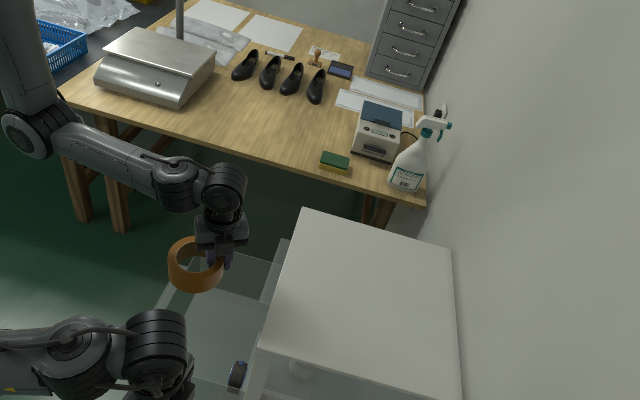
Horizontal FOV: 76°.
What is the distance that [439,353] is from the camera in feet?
2.663

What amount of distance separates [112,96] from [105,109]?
0.081 meters

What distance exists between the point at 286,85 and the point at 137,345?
1333 millimetres

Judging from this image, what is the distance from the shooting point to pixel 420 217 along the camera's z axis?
4.661ft

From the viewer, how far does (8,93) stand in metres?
0.667

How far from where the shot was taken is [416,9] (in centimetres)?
170.2

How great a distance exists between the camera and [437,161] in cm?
141.3

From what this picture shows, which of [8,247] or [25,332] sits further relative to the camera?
[8,247]

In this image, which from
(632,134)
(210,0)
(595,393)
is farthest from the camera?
(210,0)

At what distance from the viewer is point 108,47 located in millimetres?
1400

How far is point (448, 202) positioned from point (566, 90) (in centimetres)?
49.9

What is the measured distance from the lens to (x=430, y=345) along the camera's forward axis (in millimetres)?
820

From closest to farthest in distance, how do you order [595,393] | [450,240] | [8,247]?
[595,393], [450,240], [8,247]

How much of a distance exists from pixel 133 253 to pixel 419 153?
1.339m

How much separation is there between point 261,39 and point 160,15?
47.3 cm

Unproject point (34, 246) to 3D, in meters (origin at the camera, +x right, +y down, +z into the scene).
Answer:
(-1.223, 0.199, 1.765)

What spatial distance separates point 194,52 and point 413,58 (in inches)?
36.92

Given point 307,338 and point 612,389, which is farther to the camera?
point 307,338

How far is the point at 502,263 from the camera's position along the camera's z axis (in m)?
0.764

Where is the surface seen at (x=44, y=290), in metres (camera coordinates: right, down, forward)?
(-1.094, 0.359, 1.636)

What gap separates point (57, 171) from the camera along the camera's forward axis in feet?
6.880

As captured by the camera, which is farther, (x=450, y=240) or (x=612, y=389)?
(x=450, y=240)

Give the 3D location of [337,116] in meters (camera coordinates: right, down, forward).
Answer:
(0.068, -0.326, 1.610)
